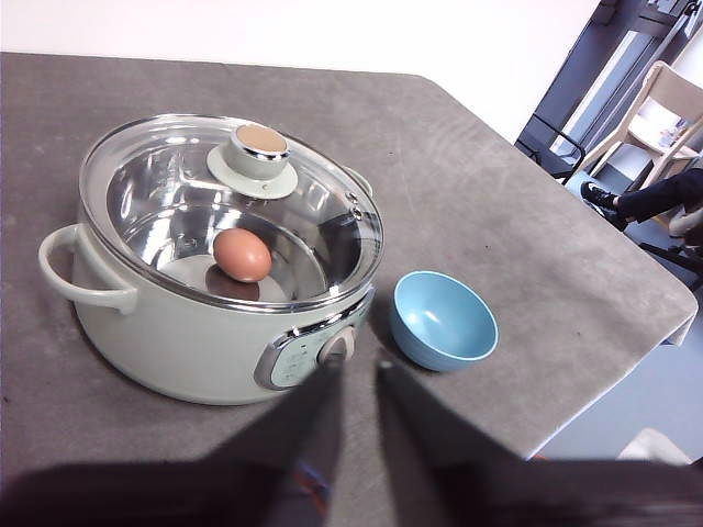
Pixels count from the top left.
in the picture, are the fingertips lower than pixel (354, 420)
no
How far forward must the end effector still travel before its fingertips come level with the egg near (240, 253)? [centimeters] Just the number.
29.8
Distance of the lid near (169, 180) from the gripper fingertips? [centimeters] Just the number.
37.3
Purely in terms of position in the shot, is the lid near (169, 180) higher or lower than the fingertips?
higher
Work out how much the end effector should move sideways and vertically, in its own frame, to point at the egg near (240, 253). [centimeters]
left: 10.5; down: 7.2
